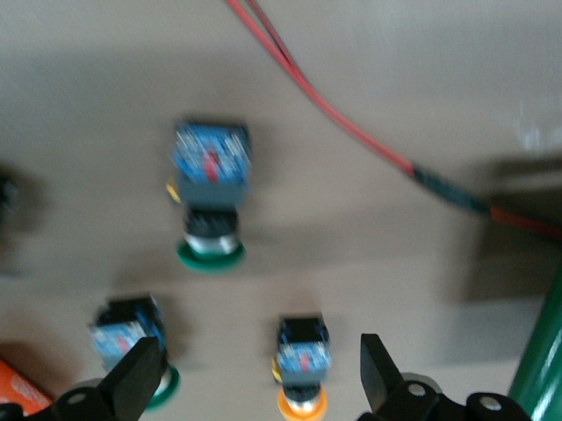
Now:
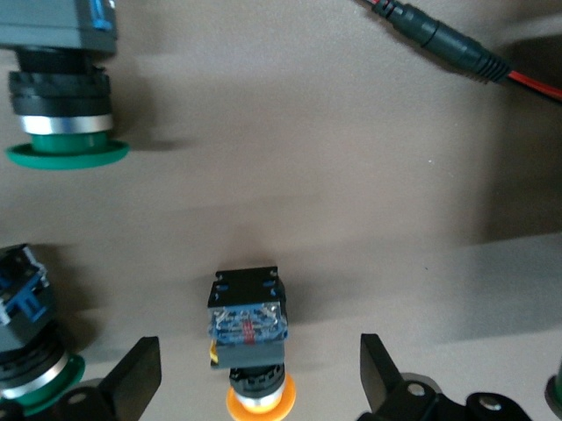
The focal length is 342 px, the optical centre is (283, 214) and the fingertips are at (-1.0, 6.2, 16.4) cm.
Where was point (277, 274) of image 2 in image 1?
[323, 322]
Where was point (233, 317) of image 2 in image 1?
[295, 350]
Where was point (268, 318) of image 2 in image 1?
[318, 353]
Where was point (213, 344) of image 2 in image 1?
[276, 365]
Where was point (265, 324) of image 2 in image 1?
[316, 357]
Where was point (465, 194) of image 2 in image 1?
[454, 275]
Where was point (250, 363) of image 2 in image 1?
[303, 382]
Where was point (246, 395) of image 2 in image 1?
[293, 398]
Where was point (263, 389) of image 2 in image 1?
[304, 396]
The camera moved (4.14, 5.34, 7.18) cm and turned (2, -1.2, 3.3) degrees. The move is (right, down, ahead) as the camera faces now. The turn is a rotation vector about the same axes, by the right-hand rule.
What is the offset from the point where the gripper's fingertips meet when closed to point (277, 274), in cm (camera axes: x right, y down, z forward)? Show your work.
Match in image 1: (323, 322)
Lens distortion: small
Without the rotation = (323, 322) rotated by (-2, 1.2, -3.3) degrees = (337, 333)
Parallax in x = 337 − 277 = 60 px
Pixels from centre = 337 − 283 = 54 px
Depth = (focal length × move right − pixels from centre × move ahead) / parallax = (342 × 4.14 − 54 × 7.18) / 60 = (1415.88 − 387.72) / 60 = 1028.16 / 60 = 17.1 cm
Right of the camera = (x − centre x) × depth / focal length = (277 − 283) × 17.1 / 342 = -0.3 cm
Down from the camera = (y − centre y) × depth / focal length = (274 − 214) × 17.1 / 342 = 3.0 cm
From the fingertips = (right, down, depth) − fingertips = (-0.3, 3.0, 17.1) − (-1.0, 6.2, 16.4) = (0.7, -3.2, 0.7) cm
If I closed now, would that point be between the fingertips? no
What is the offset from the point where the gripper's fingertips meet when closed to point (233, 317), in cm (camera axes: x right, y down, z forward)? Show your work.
Match in image 1: (295, 350)
Lens distortion: small
Without the rotation = (295, 350) rotated by (-2, 1.2, -3.3) degrees = (311, 363)
Parallax in x = 311 − 233 = 78 px
Pixels from centre = 311 − 283 = 28 px
Depth = (focal length × move right − pixels from centre × move ahead) / parallax = (342 × 4.14 − 28 × 7.18) / 78 = (1415.88 − 201.04) / 78 = 1214.84 / 78 = 15.6 cm
Right of the camera = (x − centre x) × depth / focal length = (233 − 283) × 15.6 / 342 = -2.3 cm
Down from the camera = (y − centre y) × depth / focal length = (317 − 214) × 15.6 / 342 = 4.7 cm
From the fingertips = (right, down, depth) − fingertips = (-2.3, 4.7, 15.6) − (-1.0, 6.2, 16.4) = (-1.3, -1.5, -0.8) cm
If I closed now, would that point be between the fingertips? maybe
